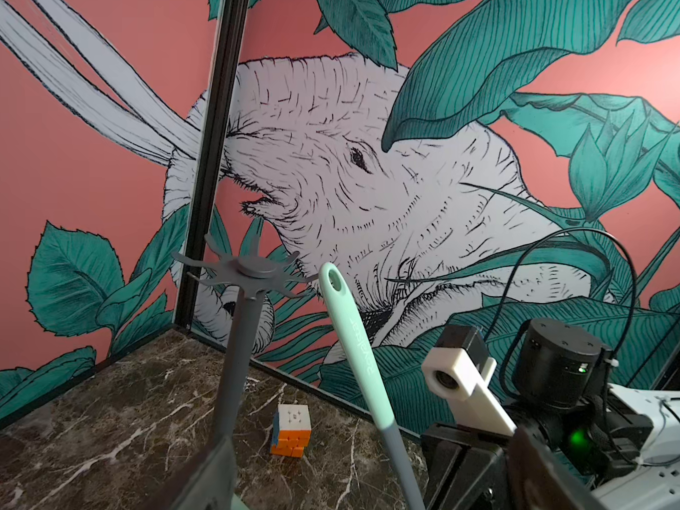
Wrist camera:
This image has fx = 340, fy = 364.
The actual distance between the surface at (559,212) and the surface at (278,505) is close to 66 cm.
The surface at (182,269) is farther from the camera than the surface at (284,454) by 26 cm.
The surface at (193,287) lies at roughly 87 cm from the camera.
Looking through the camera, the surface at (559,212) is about 59 cm away.
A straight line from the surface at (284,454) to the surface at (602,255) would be 67 cm long.
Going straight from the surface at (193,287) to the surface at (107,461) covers 41 cm.
